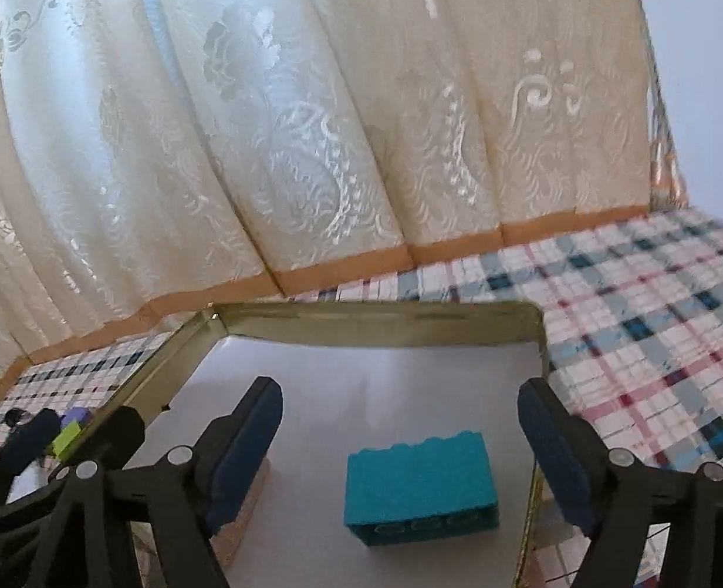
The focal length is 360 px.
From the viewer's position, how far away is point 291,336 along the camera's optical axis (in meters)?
0.301

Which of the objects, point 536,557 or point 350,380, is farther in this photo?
point 350,380

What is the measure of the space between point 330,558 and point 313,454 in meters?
0.070

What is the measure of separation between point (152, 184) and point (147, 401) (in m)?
0.219

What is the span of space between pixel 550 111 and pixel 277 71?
9.89 inches

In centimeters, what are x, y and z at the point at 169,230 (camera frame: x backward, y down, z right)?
(-36.2, -6.9, -21.9)

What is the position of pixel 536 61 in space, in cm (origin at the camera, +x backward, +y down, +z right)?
(-24.5, -20.9, 15.1)

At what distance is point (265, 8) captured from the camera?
231 millimetres

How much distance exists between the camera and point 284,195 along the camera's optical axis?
0.335m

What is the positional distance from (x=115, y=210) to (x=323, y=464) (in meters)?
0.396

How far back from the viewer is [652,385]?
164mm

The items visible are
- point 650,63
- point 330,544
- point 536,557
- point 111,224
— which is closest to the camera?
point 536,557

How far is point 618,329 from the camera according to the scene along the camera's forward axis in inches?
8.41

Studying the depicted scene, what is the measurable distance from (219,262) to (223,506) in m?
0.346

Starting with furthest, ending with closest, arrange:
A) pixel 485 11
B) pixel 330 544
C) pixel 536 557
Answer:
1. pixel 485 11
2. pixel 330 544
3. pixel 536 557

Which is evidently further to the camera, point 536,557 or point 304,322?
point 304,322

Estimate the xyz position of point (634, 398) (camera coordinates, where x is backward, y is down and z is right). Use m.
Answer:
(-0.163, 0.065, 0.161)

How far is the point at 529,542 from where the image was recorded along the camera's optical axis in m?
0.117

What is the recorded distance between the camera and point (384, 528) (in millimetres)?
129

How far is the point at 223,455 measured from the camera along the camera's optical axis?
75mm

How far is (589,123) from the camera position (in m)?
0.276

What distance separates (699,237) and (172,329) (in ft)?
2.131

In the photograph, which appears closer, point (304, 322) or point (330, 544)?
point (330, 544)
